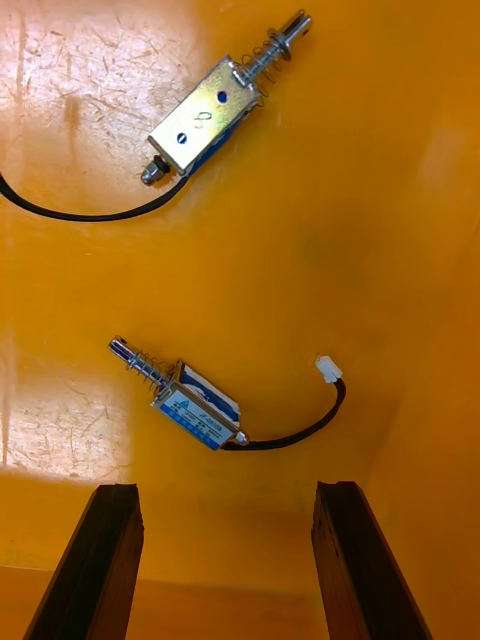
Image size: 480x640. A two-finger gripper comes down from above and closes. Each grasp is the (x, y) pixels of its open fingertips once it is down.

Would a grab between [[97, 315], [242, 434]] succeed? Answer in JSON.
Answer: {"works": true}

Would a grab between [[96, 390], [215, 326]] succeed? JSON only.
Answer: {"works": true}

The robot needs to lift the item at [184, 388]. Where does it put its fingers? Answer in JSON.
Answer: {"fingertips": [[143, 411], [208, 345]]}

